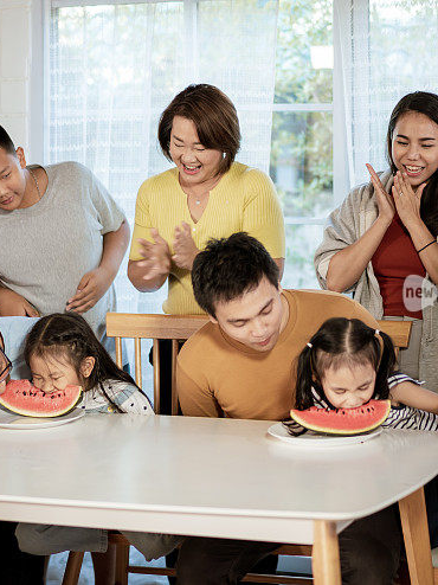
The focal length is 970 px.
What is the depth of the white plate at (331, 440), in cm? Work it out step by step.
Opposite edges: (266, 430), (375, 437)
True size ≈ 23.7 cm
Apparent size = √((375 - 266)² + (437 - 430)²) = 109 px
Distance = focal length × true size / apparent size = 970 × 23.7 / 109 = 210.9 cm
